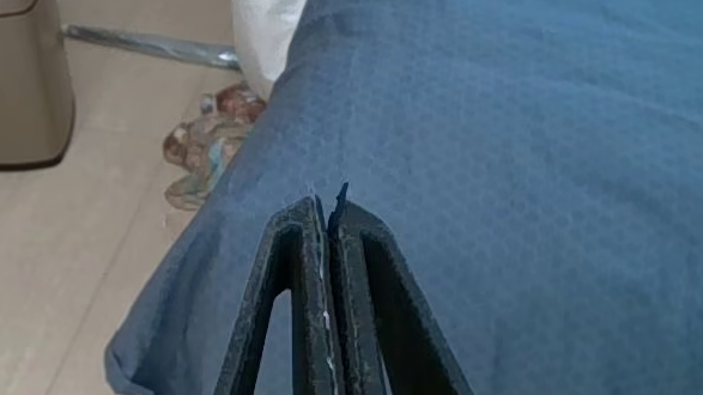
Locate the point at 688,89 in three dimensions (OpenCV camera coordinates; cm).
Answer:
(13.7, -4.4, 35.0)

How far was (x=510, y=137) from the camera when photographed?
0.334 meters

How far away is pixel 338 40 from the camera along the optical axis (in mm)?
357

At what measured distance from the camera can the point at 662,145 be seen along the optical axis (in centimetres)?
33.2

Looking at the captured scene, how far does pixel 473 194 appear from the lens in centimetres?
33.3

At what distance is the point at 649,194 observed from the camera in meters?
0.325

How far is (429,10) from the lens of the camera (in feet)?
1.217

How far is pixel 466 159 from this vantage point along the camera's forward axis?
1.094 ft

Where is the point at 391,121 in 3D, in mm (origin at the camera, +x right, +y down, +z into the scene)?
(15, -31, 340)

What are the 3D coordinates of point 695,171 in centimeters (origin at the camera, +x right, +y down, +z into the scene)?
(13.2, -0.9, 32.8)

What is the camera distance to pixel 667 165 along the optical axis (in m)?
0.328

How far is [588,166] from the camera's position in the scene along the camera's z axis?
0.329 m
